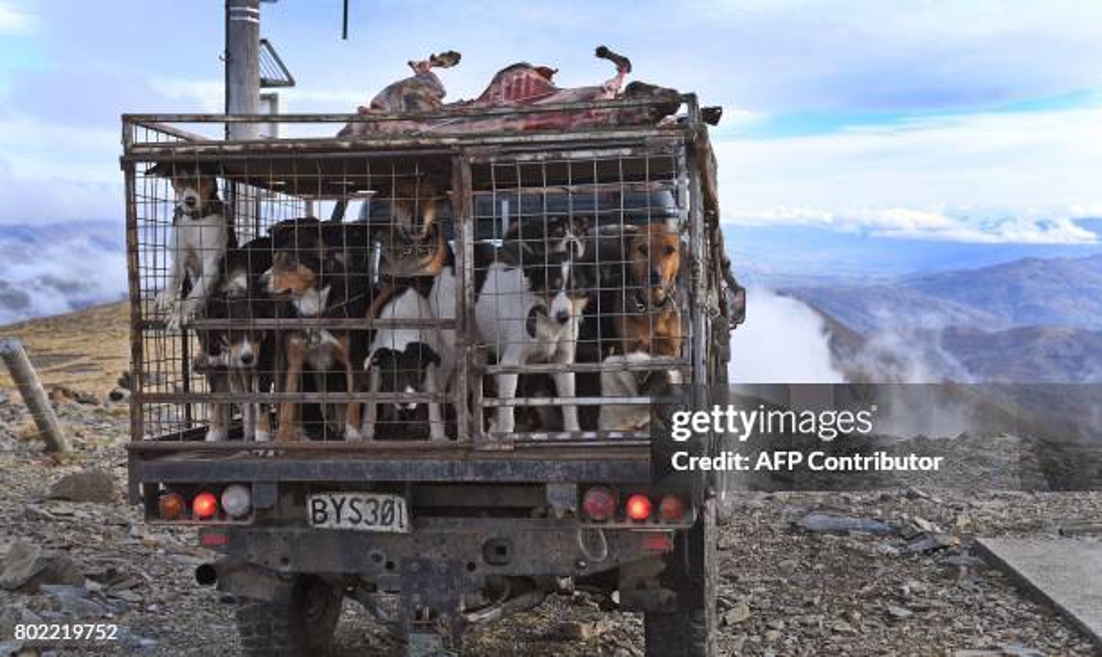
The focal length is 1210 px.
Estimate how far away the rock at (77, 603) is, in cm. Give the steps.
Edge pixels: (41, 586), (106, 614)
Real size ≈ 37.9 cm
Size in the image = √((106 - 41)² + (614 - 586)²) = 71 px
Distance from the camera = focal length · real size / size in the image = 1210 · 37.9 / 71 = 645.9 cm
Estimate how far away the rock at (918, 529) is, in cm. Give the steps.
Edge pixels: (901, 535), (939, 529)
Real size ≈ 27.7 cm
Size in the image = √((939 - 901)² + (535 - 529)²) = 38 px
Distance from the camera = focal length · real size / size in the image = 1210 · 27.7 / 38 = 882.0 cm
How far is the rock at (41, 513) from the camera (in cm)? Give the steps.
Edge pixels: (24, 509), (55, 519)
Real size ≈ 22.4 cm
Size in the image = √((55 - 24)² + (519 - 509)²) = 33 px
Distance from the camera = focal length · real size / size in the image = 1210 · 22.4 / 33 = 821.3 cm
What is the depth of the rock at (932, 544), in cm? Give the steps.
Edge pixels: (906, 548), (958, 537)
Real size ≈ 35.8 cm
Size in the image = √((958 - 906)² + (548 - 537)²) = 53 px
Distance from the camera = focal length · real size / size in the image = 1210 · 35.8 / 53 = 817.3 cm
